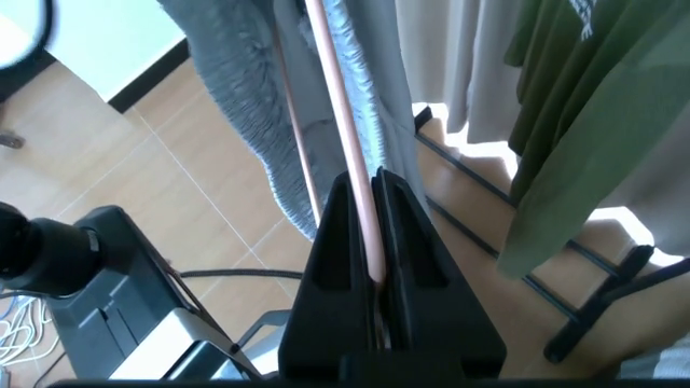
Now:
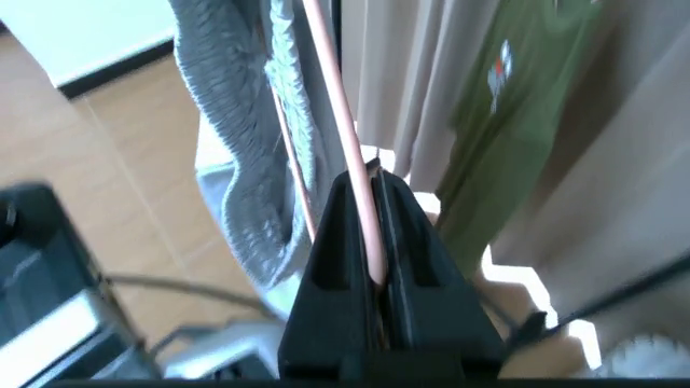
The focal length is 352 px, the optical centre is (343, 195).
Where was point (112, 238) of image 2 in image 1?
[187, 236]
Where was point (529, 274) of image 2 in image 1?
[623, 213]
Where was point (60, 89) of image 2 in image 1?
[110, 104]
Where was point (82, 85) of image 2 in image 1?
[128, 95]
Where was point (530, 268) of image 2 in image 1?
[624, 208]
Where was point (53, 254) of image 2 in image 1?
[139, 278]
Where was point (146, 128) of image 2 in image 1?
[193, 125]
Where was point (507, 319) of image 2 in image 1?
[601, 261]
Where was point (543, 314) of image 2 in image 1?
[644, 251]
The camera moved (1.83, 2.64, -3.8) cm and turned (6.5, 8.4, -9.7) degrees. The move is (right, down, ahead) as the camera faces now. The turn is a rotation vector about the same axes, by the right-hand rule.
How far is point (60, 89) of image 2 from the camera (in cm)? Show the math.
In image 1: (110, 104)
Lens distortion: small
Corrected for the turn = (110, 104) rotated by (-6.5, -8.4, 9.7) degrees = (54, 92)
Shift in x = 54 − 60 = -6 px, too small to triangulate
Depth ≈ 159.5 cm
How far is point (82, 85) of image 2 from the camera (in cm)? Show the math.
In image 1: (128, 95)
Lens distortion: small
Corrected for the turn = (128, 95) rotated by (-6.5, -8.4, 9.7) degrees = (78, 88)
Shift in x = 78 − 82 = -4 px, too small to triangulate
Depth ≈ 162.6 cm
